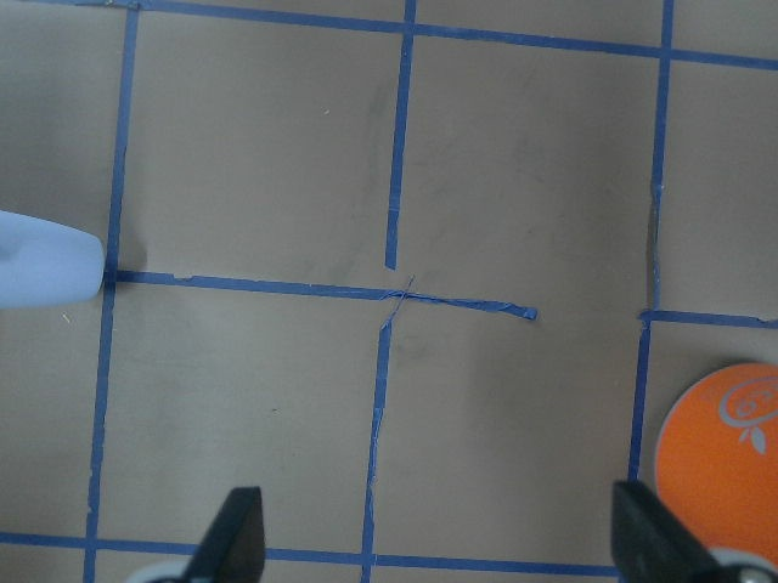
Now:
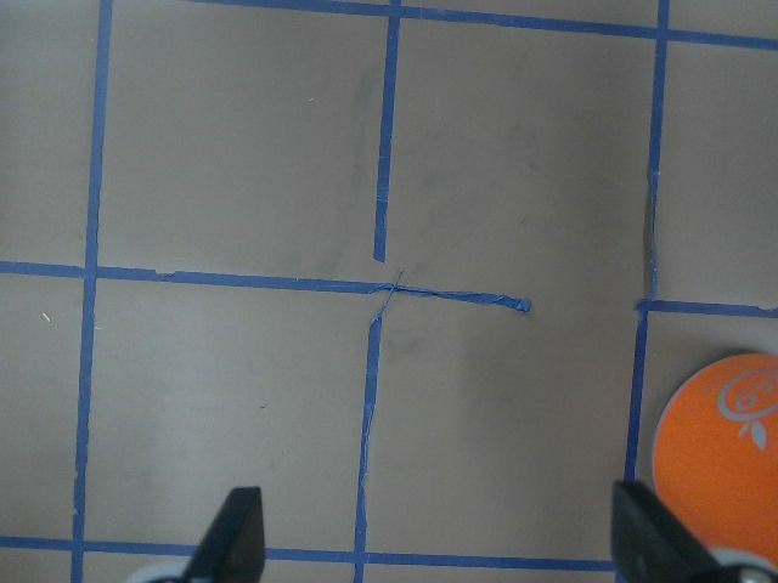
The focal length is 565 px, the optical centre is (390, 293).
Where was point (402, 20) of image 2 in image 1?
[416, 37]
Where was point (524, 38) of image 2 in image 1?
[532, 56]
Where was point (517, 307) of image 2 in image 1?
[523, 315]
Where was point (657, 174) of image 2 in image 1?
[660, 188]
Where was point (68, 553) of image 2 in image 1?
[82, 550]
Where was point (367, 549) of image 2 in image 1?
[374, 551]
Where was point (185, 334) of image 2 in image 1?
[200, 337]
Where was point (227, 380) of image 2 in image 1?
[241, 383]
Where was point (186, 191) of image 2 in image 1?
[205, 198]
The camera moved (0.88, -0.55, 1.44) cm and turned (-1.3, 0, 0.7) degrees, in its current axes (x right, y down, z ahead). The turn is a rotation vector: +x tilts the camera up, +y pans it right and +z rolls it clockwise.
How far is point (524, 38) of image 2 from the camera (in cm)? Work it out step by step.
Same point in image 1: (532, 56)
Lens distortion: small
Corrected for the turn = (532, 56) rotated by (1.3, 0, -0.7) degrees = (530, 39)
Shift in x = 530 − 524 = 6 px, too small to triangulate
Depth ≈ 48.5 cm
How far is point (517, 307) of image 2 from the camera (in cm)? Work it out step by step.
Same point in image 1: (523, 315)
Lens distortion: small
Corrected for the turn = (523, 315) rotated by (1.3, 0, -0.7) degrees = (523, 301)
Shift in x = 523 − 517 = 6 px, too small to triangulate
Depth ≈ 49.3 cm
